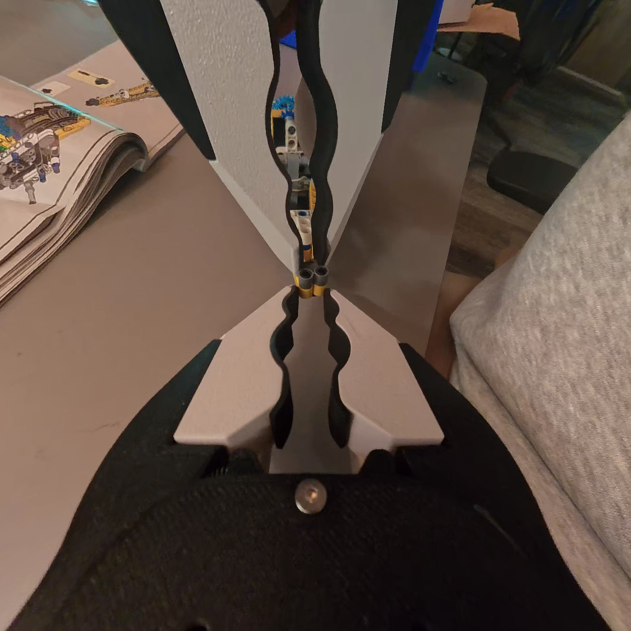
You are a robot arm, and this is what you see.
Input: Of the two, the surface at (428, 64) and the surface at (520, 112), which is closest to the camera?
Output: The surface at (428, 64).
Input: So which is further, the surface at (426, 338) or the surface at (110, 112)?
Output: The surface at (110, 112).
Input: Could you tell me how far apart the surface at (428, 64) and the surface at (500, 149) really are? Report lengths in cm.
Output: 191.4 cm.
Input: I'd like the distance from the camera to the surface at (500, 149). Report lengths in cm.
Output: 181.4 cm.
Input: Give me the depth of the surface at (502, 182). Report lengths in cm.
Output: 30.0 cm.
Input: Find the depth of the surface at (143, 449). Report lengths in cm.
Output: 6.2 cm.
